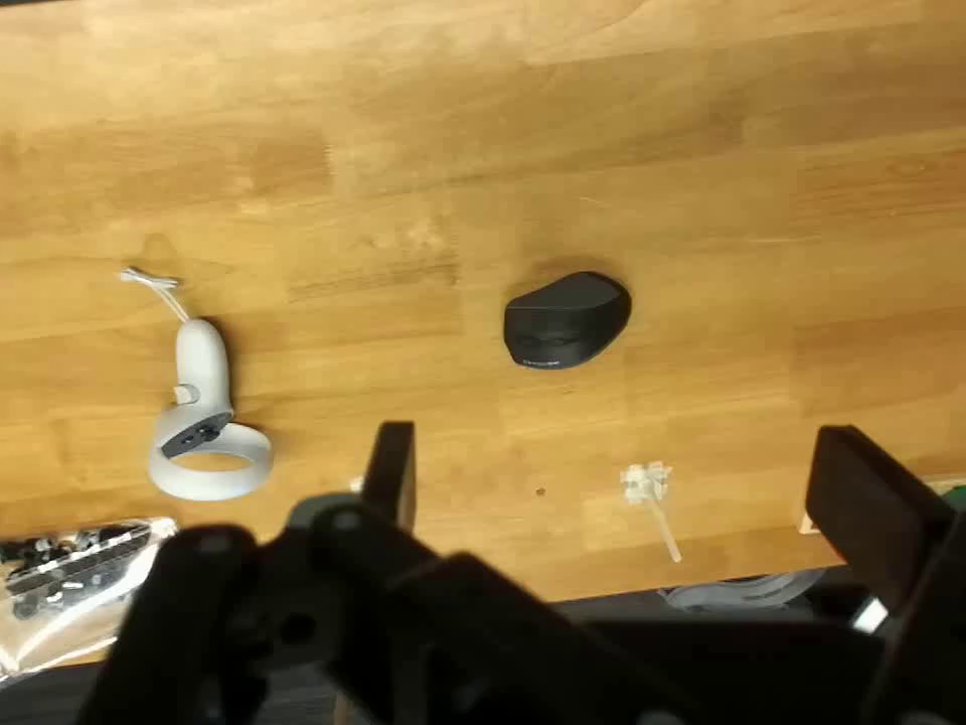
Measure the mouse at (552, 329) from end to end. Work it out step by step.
True span ≈ 10.4 cm
Edges: (507, 349), (629, 295)
Apparent span = √((629 − 507)² + (349 − 295)²) = 133 px
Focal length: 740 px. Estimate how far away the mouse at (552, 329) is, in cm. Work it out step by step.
Distance = focal length × true span / apparent span = 740 × 10.4 / 133 = 57.9 cm
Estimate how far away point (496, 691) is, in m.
0.079
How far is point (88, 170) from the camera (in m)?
0.517
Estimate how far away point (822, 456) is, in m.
0.157
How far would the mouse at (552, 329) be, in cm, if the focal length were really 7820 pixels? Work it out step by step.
Distance = focal length × true span / apparent span = 7820 × 10.4 / 133 = 611.5 cm
